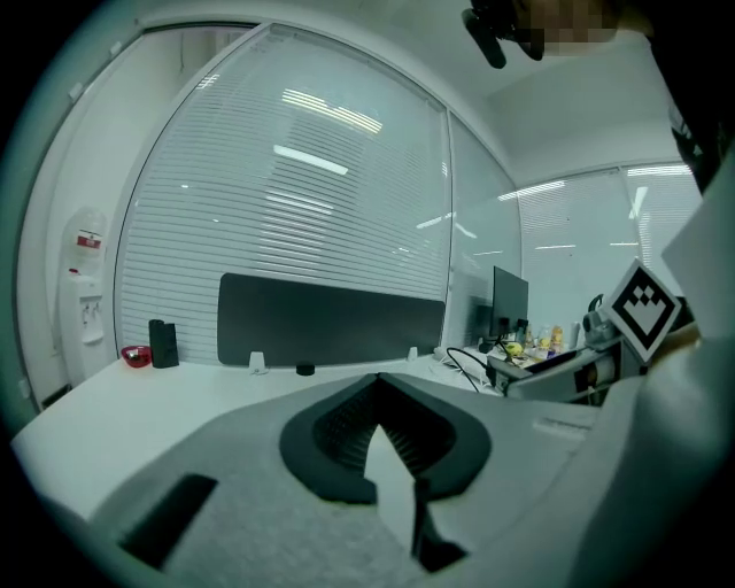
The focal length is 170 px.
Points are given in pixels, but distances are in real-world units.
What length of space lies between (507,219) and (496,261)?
0.486 meters

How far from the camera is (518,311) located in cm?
90.4

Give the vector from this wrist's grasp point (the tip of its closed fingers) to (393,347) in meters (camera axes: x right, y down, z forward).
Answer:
(0.075, 0.148, 0.486)

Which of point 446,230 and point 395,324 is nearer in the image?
point 395,324

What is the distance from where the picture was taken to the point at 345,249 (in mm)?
523

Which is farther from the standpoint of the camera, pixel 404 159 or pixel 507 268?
pixel 507 268

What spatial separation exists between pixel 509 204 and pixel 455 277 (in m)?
1.187

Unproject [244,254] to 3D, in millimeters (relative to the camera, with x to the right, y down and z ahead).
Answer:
(-325, -94, 385)

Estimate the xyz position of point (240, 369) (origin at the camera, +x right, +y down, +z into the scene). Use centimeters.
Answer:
(-34.2, 20.8, 37.2)

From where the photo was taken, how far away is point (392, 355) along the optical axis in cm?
59.7

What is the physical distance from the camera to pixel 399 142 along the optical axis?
0.612 metres

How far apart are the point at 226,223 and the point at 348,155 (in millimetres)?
444

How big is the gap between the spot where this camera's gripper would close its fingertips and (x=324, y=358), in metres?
0.422

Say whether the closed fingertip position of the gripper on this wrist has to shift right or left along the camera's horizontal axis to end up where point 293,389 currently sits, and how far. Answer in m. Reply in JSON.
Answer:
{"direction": "left", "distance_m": 0.185}

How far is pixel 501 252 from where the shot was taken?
1.103 m

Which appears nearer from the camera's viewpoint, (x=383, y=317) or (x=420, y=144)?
(x=383, y=317)

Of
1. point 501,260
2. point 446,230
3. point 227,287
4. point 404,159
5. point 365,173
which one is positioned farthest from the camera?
point 501,260

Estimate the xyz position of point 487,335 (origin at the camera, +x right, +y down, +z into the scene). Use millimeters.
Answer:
(732, 282, 943)

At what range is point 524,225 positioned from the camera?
1.348 meters

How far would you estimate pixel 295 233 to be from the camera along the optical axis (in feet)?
1.469

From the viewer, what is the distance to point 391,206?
60.1cm

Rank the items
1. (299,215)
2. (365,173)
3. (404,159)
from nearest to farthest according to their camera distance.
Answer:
(299,215), (365,173), (404,159)

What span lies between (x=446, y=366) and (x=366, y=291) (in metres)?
0.417

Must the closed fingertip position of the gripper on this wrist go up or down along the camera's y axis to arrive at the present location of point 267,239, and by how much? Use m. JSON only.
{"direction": "up", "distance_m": 0.190}

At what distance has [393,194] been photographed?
60.4 cm

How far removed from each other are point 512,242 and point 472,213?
2.429 feet

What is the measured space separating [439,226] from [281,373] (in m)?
0.824
